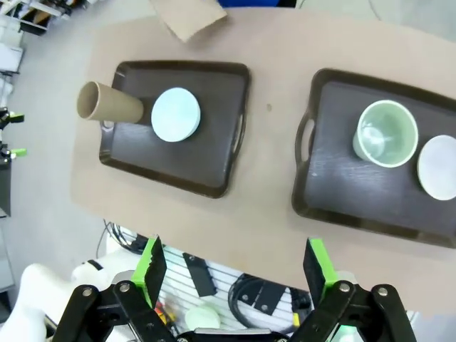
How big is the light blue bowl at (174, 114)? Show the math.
Real span: about 11.7 cm
Edge pixels: (175, 87), (175, 142)
Span in pixels = 142 - 87 = 55 px
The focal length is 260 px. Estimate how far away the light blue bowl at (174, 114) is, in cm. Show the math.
Depth = focal length * real span / span in pixels = 260 * 11.7 / 55 = 55.3 cm
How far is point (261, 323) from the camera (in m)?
0.687
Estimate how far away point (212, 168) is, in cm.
55.8
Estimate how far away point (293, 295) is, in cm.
63.0
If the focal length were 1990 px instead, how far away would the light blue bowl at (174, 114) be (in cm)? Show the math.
Depth = focal length * real span / span in pixels = 1990 * 11.7 / 55 = 423.3 cm
